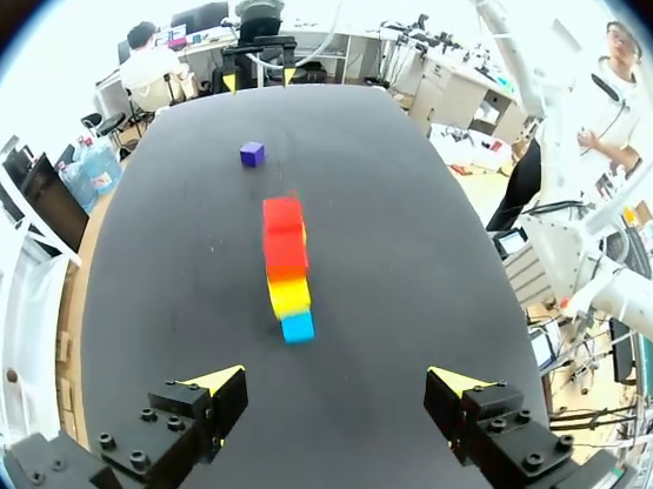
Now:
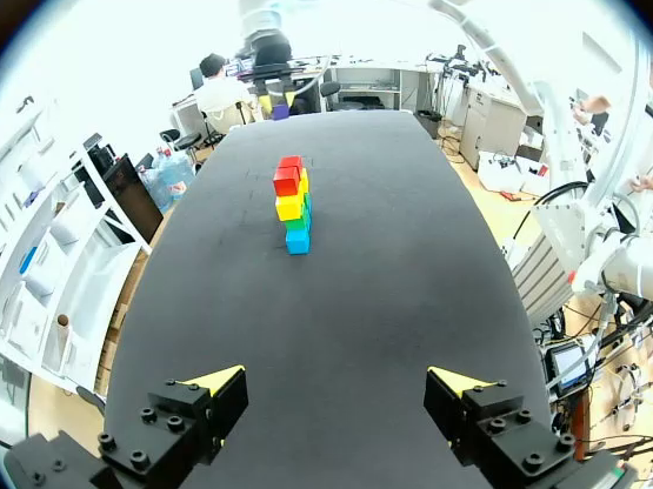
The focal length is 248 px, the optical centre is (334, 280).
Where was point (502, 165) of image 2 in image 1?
[456, 138]
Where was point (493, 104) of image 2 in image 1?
[453, 78]
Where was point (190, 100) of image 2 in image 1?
[114, 77]
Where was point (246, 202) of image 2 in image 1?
[193, 245]
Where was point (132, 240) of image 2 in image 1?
[59, 252]
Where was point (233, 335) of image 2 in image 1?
[250, 472]
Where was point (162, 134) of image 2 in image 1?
[84, 120]
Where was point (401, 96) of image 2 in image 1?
[346, 62]
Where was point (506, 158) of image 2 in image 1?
[459, 131]
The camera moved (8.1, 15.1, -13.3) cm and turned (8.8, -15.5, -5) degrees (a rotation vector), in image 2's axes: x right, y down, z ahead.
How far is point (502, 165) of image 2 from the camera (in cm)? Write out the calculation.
Match in image 1: (456, 138)
Lens distortion: too large to triangulate
Estimated depth ≈ 152.9 cm
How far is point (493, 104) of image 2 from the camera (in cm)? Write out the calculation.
Match in image 1: (453, 78)
Lens distortion: too large to triangulate
Estimated depth ≈ 125.2 cm
